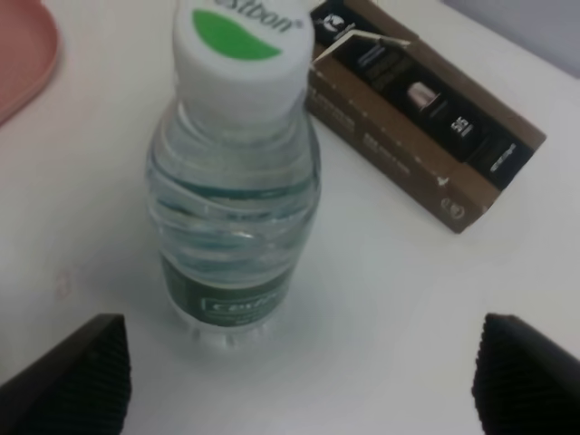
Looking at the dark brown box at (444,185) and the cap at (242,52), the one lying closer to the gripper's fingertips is the cap.
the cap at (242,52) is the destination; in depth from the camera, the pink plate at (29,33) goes closer
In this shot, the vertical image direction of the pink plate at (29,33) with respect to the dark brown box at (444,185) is up.
